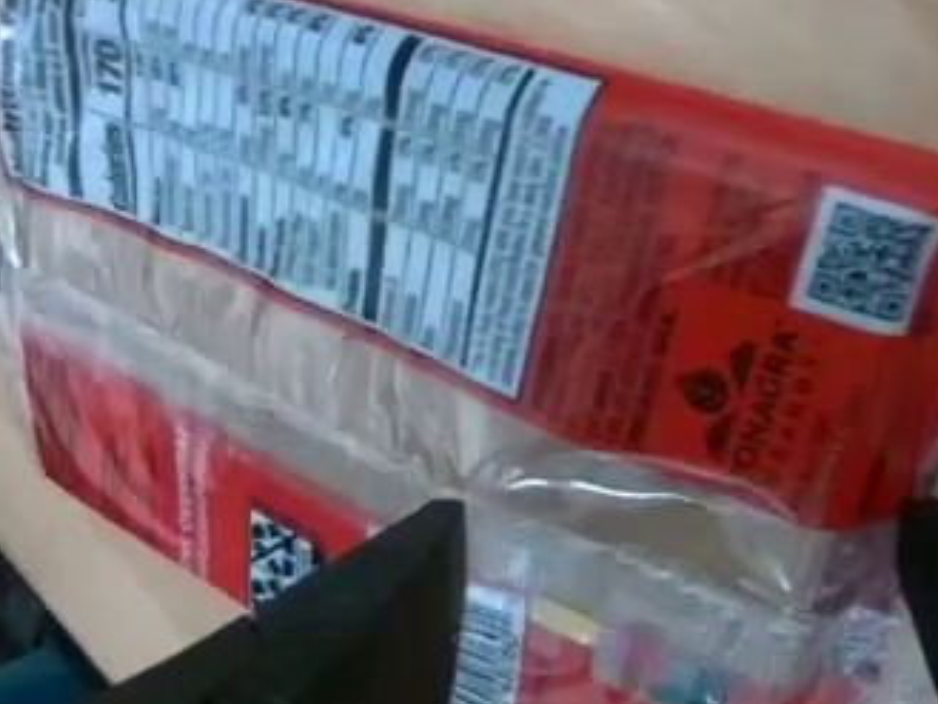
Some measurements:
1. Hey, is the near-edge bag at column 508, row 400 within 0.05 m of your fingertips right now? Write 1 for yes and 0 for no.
1
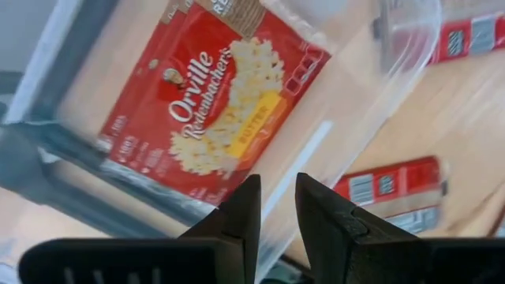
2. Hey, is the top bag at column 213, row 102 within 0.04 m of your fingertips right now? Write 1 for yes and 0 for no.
0
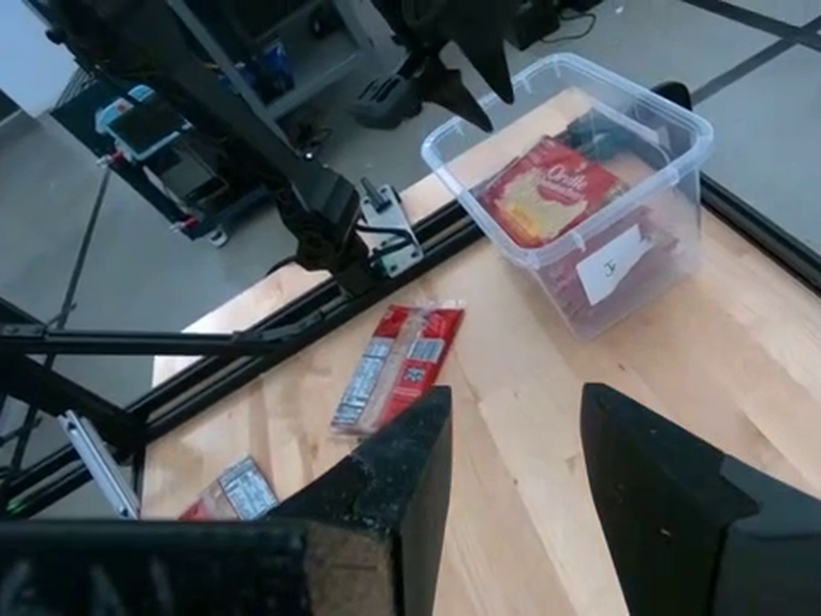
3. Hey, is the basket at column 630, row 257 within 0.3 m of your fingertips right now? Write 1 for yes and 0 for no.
0
